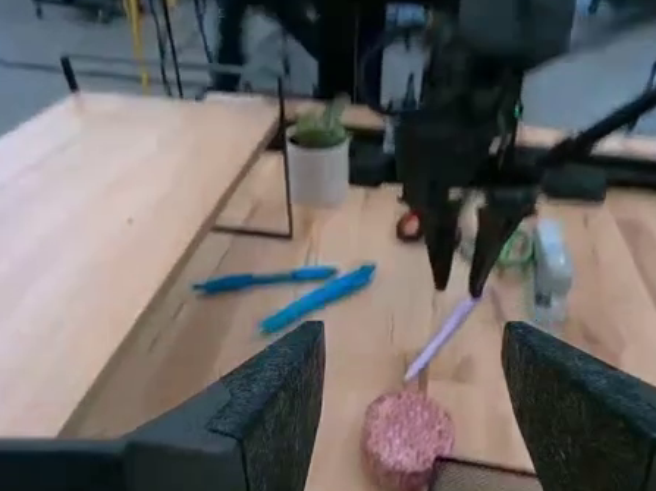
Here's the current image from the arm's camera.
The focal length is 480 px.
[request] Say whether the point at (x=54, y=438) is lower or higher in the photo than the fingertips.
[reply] lower
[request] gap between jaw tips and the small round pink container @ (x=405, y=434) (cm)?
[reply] 22.1
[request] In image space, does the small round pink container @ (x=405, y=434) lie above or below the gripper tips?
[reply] below
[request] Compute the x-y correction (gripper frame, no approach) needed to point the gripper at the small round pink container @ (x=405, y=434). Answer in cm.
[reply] right 0.9, down 15.6
